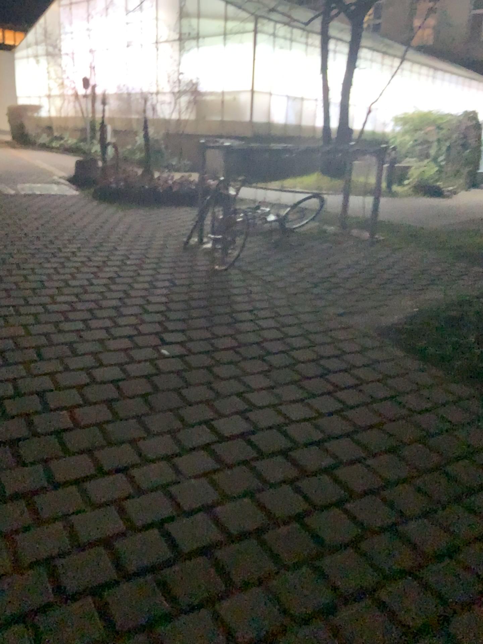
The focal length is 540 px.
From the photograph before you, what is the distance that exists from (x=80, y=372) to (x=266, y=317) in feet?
5.42

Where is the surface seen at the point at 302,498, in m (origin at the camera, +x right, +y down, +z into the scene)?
(0.25, 0.75, 2.21)

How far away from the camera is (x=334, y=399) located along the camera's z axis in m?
3.05

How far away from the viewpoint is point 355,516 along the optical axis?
2133mm

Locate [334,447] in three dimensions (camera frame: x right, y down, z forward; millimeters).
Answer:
(452, 638, 2584)

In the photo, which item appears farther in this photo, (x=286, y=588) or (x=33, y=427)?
(x=33, y=427)

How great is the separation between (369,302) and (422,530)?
278 centimetres

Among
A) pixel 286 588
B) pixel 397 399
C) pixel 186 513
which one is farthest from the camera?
pixel 397 399

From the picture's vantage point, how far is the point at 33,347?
3.38 m

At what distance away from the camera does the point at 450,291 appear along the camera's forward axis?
4766mm

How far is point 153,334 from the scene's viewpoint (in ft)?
12.4

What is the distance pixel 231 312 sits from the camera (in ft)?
14.3

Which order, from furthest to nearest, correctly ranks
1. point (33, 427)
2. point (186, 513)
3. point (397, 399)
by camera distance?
point (397, 399), point (33, 427), point (186, 513)

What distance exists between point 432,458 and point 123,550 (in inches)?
58.7

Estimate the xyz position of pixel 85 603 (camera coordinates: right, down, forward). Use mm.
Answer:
(-474, 884, 1647)

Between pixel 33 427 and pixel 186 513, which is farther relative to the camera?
pixel 33 427

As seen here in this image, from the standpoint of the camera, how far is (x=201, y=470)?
2.35m

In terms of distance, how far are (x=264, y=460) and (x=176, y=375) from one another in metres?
0.97

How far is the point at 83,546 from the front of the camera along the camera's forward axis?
187 cm

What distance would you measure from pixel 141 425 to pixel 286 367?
3.66 ft

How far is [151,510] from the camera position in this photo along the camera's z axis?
81.7 inches

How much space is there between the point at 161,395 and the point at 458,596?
5.73 feet
